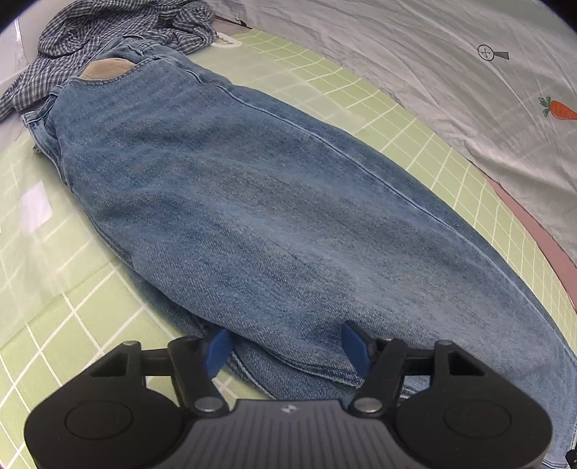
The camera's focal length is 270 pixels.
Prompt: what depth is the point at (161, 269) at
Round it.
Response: Roughly 14 centimetres from the viewpoint.

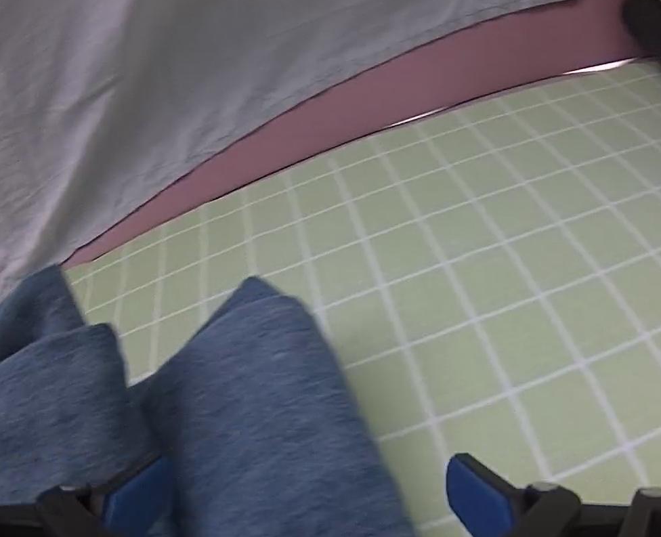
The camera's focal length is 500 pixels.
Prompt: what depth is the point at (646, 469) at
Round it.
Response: Roughly 17 centimetres from the viewpoint.

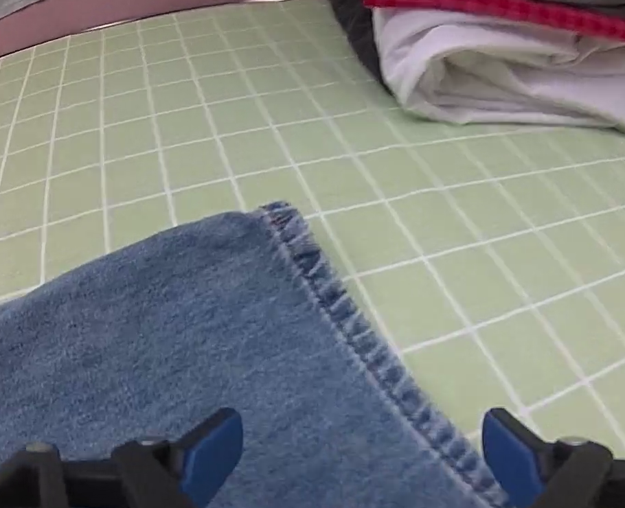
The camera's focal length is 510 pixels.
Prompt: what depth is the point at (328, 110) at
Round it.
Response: Roughly 35 centimetres from the viewpoint.

